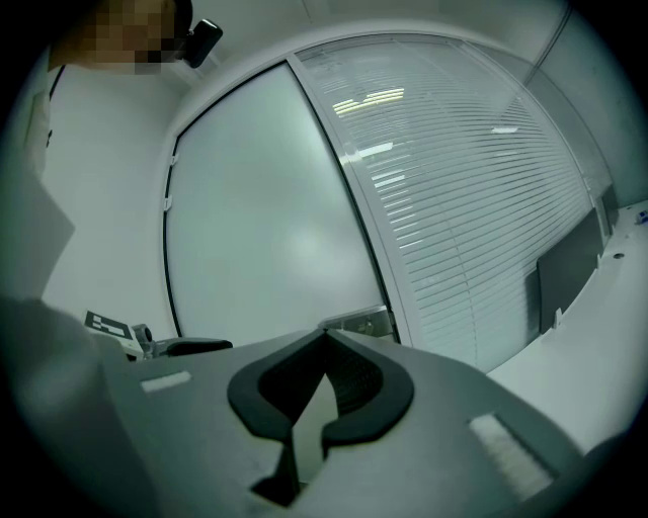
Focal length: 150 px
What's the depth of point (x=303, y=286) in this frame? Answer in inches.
Estimated at 14.5 inches.
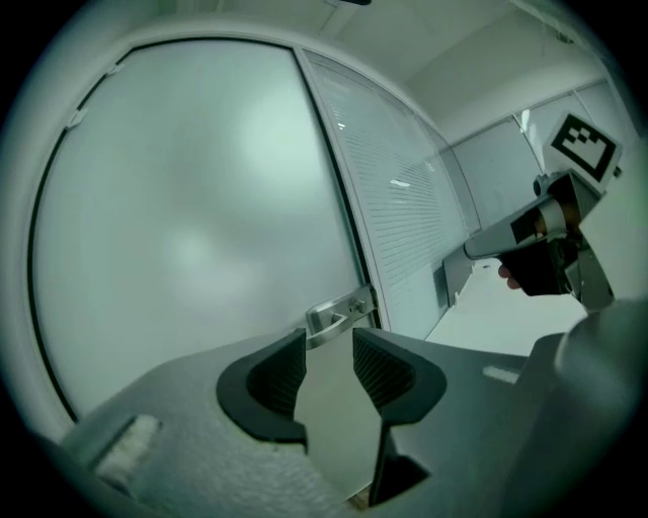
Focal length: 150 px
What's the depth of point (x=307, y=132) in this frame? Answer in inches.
Estimated at 15.0 inches.
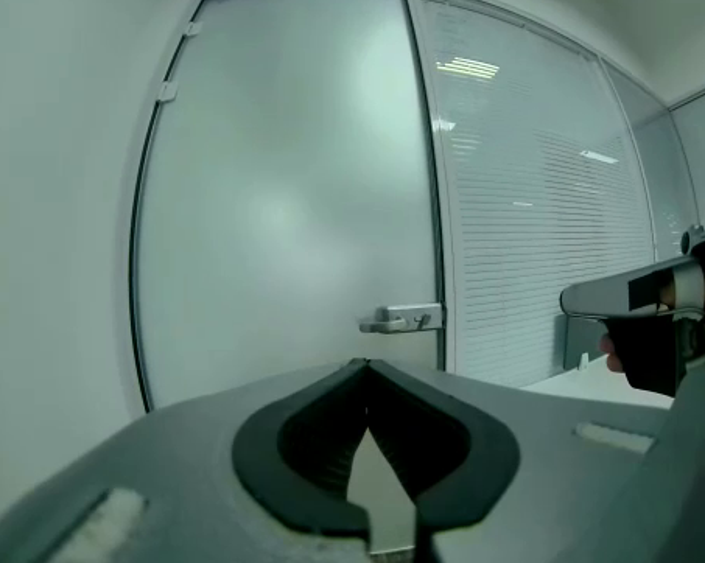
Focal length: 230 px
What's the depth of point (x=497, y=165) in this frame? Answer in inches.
Estimated at 23.5 inches.
